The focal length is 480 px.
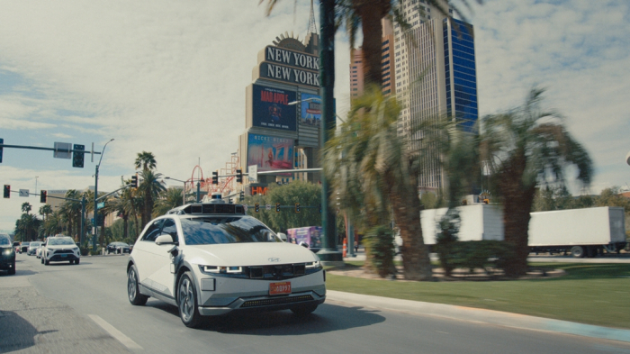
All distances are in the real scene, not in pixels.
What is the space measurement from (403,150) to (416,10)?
7877 mm

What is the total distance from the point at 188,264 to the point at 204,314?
79 cm

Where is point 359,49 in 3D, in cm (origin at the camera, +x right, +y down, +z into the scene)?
(169, -482, 1816)

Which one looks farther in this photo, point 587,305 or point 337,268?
point 337,268

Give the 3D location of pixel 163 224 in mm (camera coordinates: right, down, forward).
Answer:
(-2672, 840, 8414)

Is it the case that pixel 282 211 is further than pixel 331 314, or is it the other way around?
pixel 282 211

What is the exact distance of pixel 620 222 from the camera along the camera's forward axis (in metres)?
26.8

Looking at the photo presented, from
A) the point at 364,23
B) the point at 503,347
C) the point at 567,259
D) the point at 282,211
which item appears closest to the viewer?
the point at 503,347

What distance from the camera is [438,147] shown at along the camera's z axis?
13.0m

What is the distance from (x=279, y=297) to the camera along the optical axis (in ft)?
20.9

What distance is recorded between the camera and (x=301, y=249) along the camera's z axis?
7113 mm

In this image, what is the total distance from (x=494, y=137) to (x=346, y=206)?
4825 mm

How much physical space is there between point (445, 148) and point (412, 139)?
3.03 feet

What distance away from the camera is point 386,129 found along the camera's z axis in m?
12.4

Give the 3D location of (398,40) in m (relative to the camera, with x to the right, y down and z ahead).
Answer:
(3.15, -5.13, 18.05)

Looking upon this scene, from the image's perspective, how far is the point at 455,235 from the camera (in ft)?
44.2

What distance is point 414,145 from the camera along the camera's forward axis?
13.2 m

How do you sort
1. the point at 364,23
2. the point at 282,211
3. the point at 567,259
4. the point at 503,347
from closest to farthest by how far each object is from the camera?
the point at 503,347
the point at 364,23
the point at 567,259
the point at 282,211

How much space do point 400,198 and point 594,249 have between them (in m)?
20.3

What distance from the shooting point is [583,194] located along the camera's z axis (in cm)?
1466

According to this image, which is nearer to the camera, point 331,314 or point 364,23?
point 331,314

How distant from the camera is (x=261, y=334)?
6203 mm

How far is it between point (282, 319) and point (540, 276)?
31.1ft
